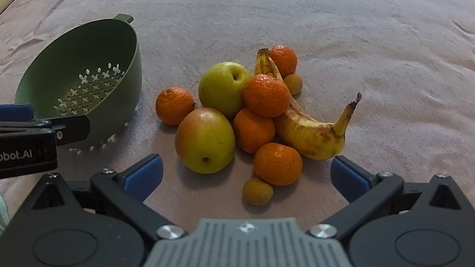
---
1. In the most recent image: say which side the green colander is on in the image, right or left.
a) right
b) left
b) left
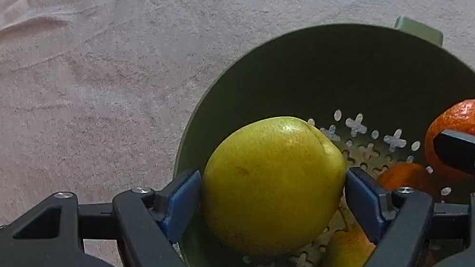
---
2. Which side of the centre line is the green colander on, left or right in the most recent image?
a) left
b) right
b) right
